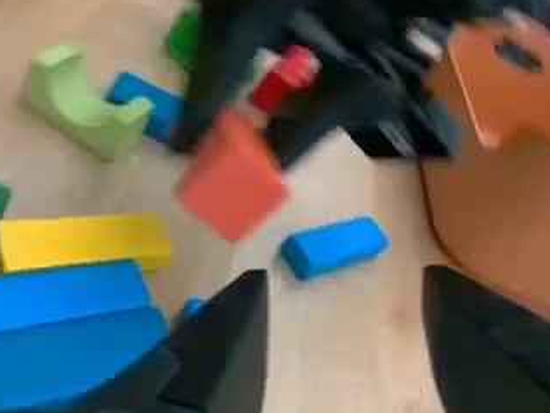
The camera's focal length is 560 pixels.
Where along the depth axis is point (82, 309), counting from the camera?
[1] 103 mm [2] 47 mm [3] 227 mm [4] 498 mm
[3]

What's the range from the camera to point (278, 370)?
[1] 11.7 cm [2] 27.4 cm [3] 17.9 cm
[2]

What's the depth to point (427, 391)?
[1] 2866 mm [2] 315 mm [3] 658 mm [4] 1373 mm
[2]

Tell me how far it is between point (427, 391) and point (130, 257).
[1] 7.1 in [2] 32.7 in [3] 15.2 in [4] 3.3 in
[1]

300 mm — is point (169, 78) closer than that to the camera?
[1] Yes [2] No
[2]

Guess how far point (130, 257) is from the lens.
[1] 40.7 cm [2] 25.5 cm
[2]

